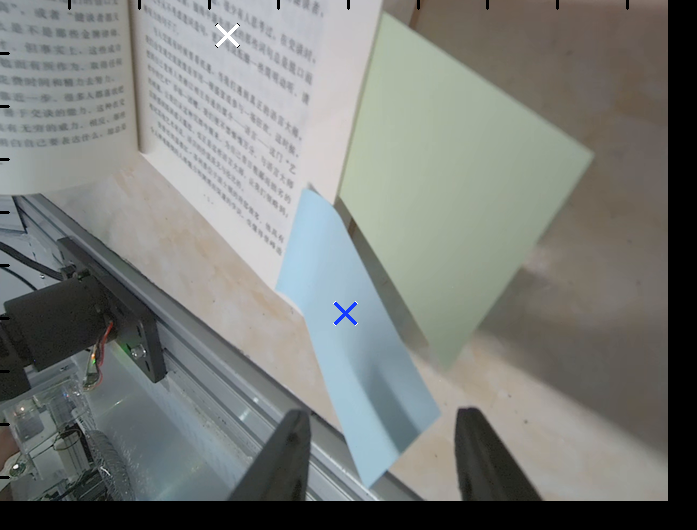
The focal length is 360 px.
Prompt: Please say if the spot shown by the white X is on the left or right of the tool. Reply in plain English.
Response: The spot shown by the white X is positioned to the gripper's left.

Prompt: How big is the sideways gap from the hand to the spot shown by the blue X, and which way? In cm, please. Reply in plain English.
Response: The side offset from the fingertips to the spot shown by the blue X works out to 1.3 centimetres left.

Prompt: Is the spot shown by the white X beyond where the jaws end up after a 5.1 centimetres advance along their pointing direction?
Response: yes

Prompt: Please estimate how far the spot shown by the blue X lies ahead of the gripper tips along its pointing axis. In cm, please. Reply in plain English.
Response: In the pointing direction, the distance still to close between the jaws and the spot shown by the blue X is 2.8 centimetres.

